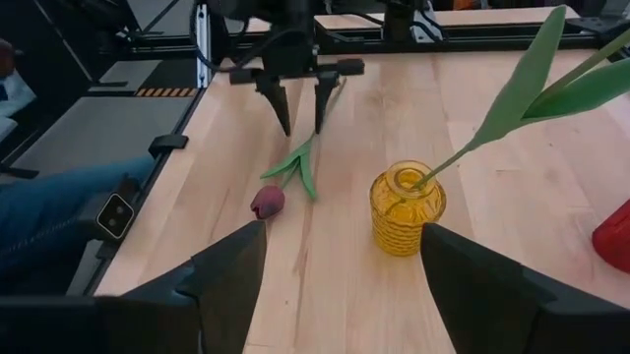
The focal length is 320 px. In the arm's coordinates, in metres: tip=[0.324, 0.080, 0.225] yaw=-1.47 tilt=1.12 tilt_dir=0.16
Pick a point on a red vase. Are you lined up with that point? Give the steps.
Red vase: pixel (611, 234)
Where the gripper would land if lowered straight down: below the picture
Gap right in the picture ≈ 0.260 m
Gap up in the picture ≈ 0.115 m
Picture right, in the arm's axes = (cos(yaw), sin(yaw)) = (cos(-1.47), sin(-1.47)) = (0.101, -0.995)
Picture up, in the arm's axes = (-sin(yaw), cos(yaw)) = (0.995, 0.101)
Move = gap right * picture right + gap up * picture up = 0.260 * (0.101, -0.995) + 0.115 * (0.995, 0.101) = (0.141, -0.247) m
New position = tip + move = (0.324, 0.080) + (0.141, -0.247) = (0.465, -0.167) m
Length of the move = sqrt(0.141^2 + (-0.247)^2) = 0.284 m
Lined up (within 0.02 m)? 0.284 >= 0.02, so no
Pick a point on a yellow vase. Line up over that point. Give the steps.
Yellow vase: pixel (408, 206)
Where the gripper would land if lowered straight down: below the picture
Gap right in the picture ≈ 0.053 m
Gap up in the picture ≈ 0.117 m
Picture right, in the arm's axes = (cos(yaw), sin(yaw)) = (cos(-1.47), sin(-1.47)) = (0.101, -0.995)
Picture up, in the arm's axes = (-sin(yaw), cos(yaw)) = (0.995, 0.101)
Move = gap right * picture right + gap up * picture up = 0.053 * (0.101, -0.995) + 0.117 * (0.995, 0.101) = (0.122, -0.041) m
New position = tip + move = (0.324, 0.080) + (0.122, -0.041) = (0.446, 0.039) m
Length of the move = sqrt(0.122^2 + (-0.041)^2) = 0.129 m
Lined up to begin with (within 0.02 m)? 0.129 >= 0.02, so no
